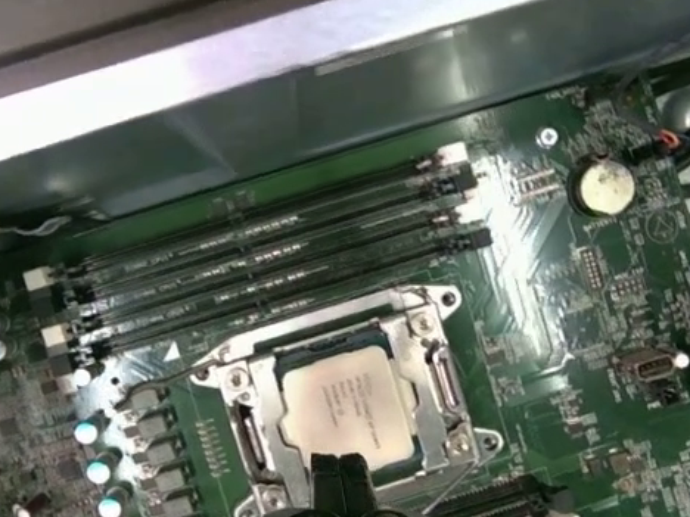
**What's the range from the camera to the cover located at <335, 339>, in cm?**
21.1cm

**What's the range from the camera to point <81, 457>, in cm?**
20.9cm

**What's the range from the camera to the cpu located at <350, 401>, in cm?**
20.8cm

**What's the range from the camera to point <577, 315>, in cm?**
22.2cm

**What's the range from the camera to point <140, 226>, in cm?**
20.8cm

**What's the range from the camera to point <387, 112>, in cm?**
17.5cm

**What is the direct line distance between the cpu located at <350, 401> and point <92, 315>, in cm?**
9.7cm

